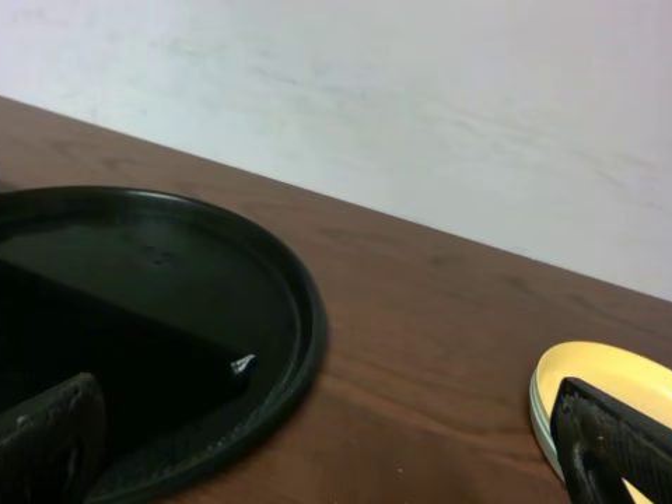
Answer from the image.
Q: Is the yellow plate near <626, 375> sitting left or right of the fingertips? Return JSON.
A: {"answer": "right"}
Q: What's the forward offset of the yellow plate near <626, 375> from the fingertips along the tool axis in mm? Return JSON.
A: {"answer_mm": 238}
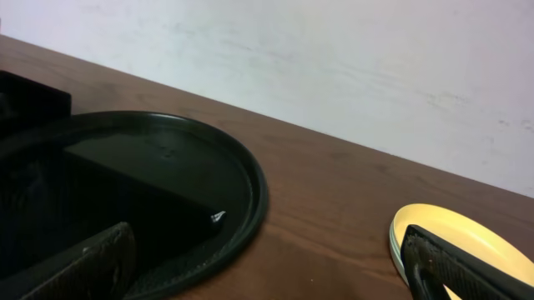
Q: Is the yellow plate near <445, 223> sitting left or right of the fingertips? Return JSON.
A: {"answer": "right"}
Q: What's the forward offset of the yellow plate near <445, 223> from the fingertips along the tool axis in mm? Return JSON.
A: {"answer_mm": 237}
